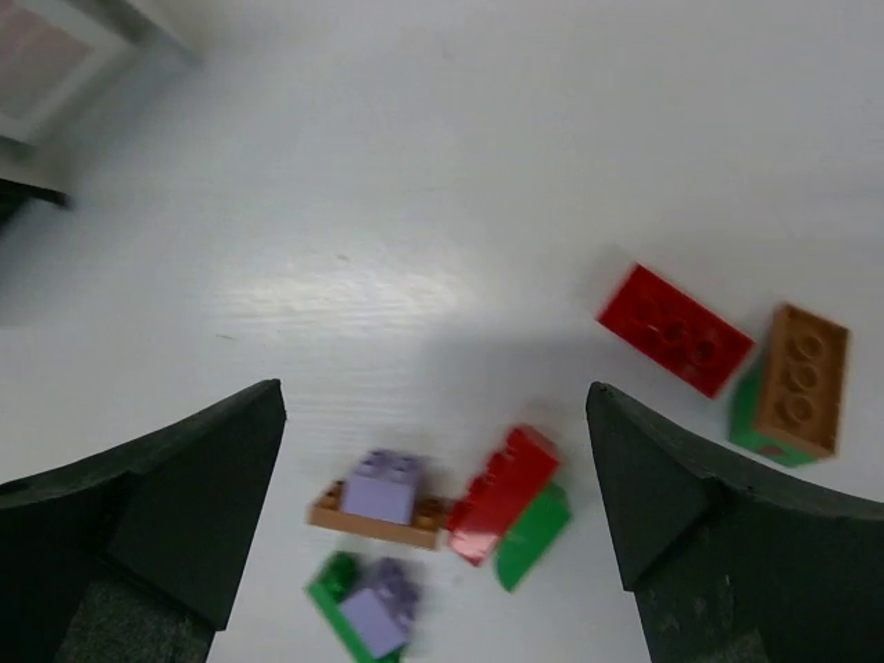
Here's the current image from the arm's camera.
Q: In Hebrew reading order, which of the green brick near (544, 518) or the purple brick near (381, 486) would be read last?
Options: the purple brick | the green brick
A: the purple brick
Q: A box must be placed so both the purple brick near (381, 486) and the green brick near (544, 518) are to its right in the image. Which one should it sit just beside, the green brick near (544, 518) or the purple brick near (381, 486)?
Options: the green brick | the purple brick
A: the purple brick
